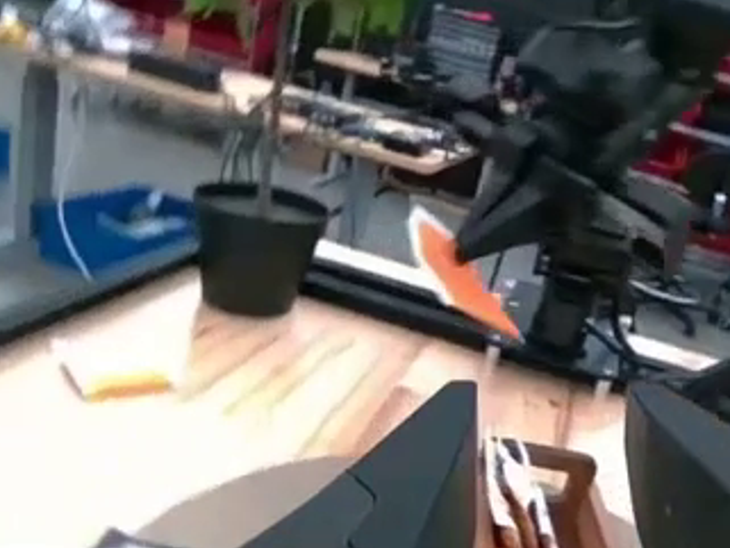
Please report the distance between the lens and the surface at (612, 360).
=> roughly 67.8 cm
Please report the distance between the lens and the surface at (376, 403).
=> roughly 57.0 cm
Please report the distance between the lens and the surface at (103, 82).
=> roughly 222.8 cm
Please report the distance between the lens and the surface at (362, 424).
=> roughly 53.8 cm
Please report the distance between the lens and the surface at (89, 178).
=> roughly 338.5 cm
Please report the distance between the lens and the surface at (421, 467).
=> roughly 7.6 cm
